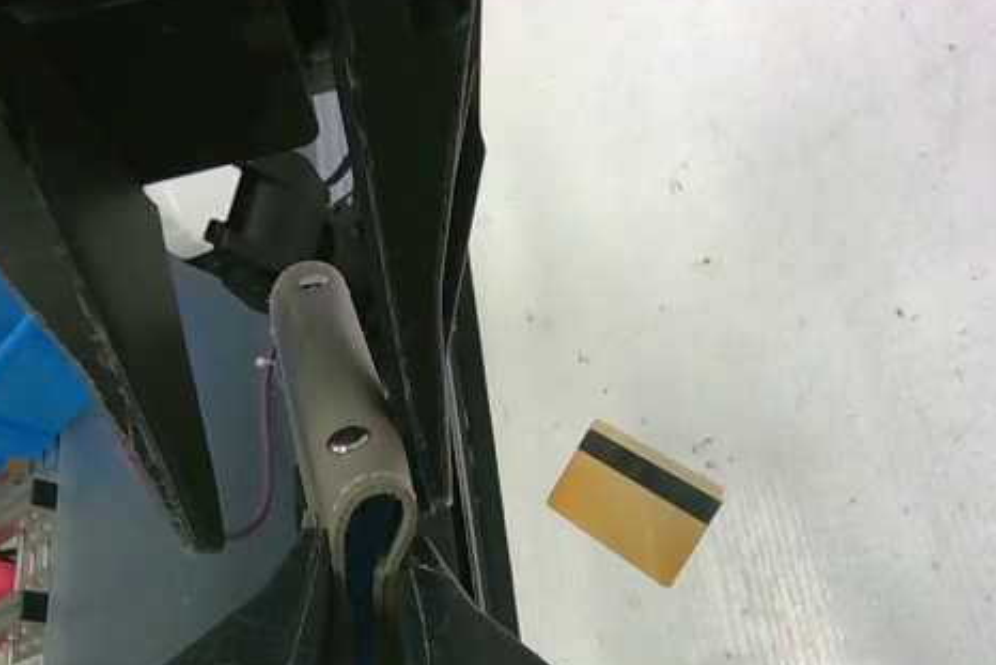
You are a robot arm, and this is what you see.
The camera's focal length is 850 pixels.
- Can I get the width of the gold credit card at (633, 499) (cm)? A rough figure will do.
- Around 5 cm.
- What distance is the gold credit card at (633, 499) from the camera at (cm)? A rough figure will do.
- Around 42 cm.
